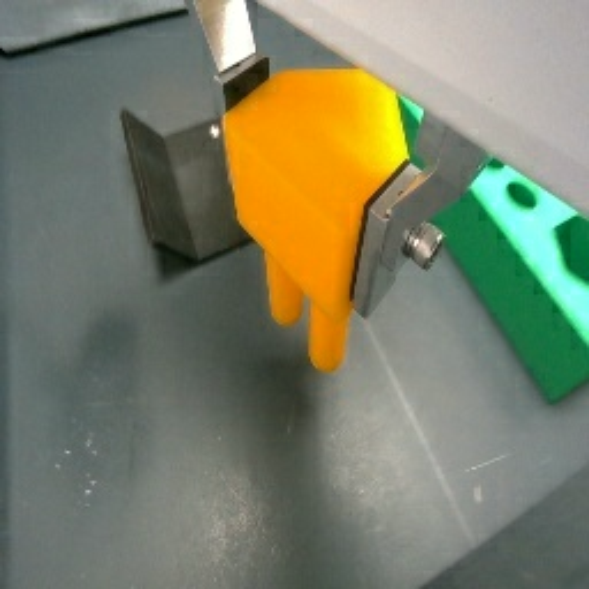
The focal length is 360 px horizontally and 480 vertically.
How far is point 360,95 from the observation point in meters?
0.145

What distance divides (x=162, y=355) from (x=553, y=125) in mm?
239

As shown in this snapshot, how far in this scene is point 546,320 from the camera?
22.5 centimetres

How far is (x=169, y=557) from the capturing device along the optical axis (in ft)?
0.654

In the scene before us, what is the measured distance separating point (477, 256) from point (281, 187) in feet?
0.642

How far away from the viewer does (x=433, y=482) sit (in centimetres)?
21.8

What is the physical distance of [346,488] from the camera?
216 millimetres

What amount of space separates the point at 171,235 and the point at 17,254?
13.3 cm

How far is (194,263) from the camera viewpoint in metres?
0.283

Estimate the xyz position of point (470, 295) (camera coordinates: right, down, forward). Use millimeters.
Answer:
(141, 1, 275)

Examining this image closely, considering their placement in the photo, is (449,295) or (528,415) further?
(449,295)

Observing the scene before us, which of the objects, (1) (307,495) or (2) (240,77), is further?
(1) (307,495)

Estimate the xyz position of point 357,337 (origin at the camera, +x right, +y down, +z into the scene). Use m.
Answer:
(0.050, 0.023, 0.259)

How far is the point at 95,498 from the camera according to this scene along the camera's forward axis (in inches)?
8.33

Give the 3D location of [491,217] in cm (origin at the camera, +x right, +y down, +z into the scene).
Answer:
(13.9, -4.0, 24.4)

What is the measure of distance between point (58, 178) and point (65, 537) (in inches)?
9.14

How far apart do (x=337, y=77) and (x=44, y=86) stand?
37.1cm

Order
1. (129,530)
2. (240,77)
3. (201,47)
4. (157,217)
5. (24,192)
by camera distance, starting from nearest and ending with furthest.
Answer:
(240,77) → (129,530) → (157,217) → (24,192) → (201,47)

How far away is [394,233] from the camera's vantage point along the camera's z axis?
0.373 ft

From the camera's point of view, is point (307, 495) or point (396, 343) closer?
point (307, 495)

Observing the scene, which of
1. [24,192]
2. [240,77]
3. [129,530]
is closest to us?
[240,77]

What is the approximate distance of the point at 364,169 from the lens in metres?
0.127

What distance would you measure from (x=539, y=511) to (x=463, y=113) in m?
0.213
